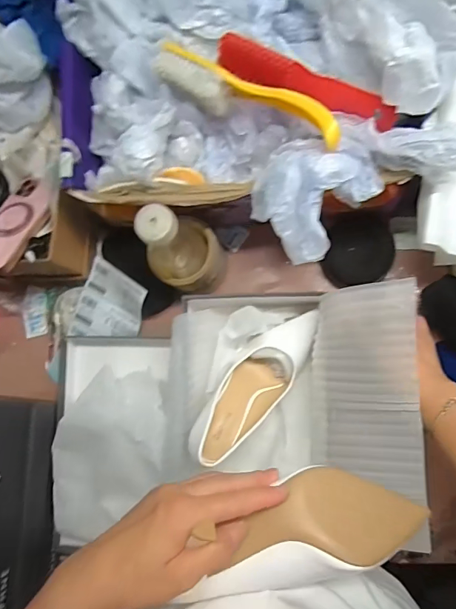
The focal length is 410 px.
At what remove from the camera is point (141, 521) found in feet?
0.889

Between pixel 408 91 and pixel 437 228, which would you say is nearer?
pixel 408 91

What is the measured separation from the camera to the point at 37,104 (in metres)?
0.592

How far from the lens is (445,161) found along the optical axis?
0.396m

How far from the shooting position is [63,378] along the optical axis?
0.595 metres

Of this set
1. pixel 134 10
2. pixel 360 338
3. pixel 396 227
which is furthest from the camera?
pixel 396 227

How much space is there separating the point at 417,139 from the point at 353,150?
57 mm

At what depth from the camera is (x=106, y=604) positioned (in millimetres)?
253

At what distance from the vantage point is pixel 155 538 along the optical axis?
0.259 metres

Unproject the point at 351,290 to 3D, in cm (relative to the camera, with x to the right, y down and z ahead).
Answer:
(13.6, -1.4, 45.5)

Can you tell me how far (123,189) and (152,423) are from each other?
0.271 meters

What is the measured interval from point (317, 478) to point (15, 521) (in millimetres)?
407

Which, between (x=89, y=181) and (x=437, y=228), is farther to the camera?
(x=89, y=181)

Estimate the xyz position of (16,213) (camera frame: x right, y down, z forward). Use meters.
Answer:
(-0.269, -0.112, 0.556)

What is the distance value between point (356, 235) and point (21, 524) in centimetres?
55.9

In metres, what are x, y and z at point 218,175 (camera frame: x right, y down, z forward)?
(-0.010, -0.146, 0.502)

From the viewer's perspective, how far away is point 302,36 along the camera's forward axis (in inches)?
18.83

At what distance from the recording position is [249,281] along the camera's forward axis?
59.7 centimetres

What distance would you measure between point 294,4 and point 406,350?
0.376 metres

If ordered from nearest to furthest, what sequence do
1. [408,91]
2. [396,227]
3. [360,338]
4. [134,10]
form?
[408,91], [360,338], [134,10], [396,227]

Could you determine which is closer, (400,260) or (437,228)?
(437,228)

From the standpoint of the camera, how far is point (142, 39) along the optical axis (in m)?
0.508

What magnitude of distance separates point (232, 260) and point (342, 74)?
9.73 inches
